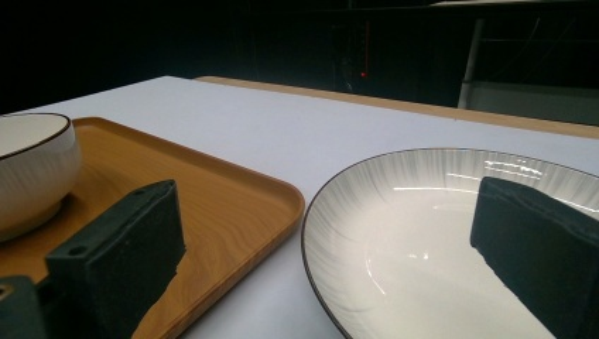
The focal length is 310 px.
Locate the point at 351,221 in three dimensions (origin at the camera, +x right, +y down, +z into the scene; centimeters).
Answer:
(3.2, 3.2, 19.0)

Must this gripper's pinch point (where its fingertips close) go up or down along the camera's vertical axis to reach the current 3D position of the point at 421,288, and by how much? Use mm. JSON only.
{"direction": "down", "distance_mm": 54}

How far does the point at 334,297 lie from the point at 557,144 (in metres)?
0.276

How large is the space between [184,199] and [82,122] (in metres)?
0.272

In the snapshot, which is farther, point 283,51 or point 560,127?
point 283,51

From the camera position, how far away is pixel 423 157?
0.219 metres

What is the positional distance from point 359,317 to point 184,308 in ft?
0.277

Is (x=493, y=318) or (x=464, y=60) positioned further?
(x=464, y=60)

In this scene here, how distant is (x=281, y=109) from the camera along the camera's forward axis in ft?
1.389

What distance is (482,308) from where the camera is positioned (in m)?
0.145

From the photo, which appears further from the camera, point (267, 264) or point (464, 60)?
point (464, 60)

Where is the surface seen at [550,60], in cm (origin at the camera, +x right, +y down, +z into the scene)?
(108.7, -47.3, 131.9)

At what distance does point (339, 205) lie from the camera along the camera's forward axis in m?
0.190

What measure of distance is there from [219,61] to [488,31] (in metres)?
1.260

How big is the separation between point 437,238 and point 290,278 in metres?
0.091

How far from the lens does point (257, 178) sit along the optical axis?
242mm

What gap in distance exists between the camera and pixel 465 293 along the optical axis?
15.2 centimetres

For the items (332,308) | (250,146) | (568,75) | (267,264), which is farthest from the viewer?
(568,75)

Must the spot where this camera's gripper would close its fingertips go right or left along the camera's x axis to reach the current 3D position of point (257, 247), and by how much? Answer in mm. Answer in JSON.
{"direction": "left", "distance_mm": 31}

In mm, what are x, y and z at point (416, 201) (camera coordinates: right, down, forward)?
(80, 22, 209)

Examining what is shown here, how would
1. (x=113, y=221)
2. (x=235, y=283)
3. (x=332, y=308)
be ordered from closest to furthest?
(x=113, y=221) → (x=332, y=308) → (x=235, y=283)

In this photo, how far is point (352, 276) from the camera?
0.160 metres

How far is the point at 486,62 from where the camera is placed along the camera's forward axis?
4.735 feet

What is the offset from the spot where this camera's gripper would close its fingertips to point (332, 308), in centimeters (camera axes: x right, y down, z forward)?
(0.5, 5.2, 1.7)

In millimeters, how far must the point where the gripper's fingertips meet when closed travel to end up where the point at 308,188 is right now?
136

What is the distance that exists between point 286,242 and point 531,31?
1.652 metres

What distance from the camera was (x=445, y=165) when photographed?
21.5cm
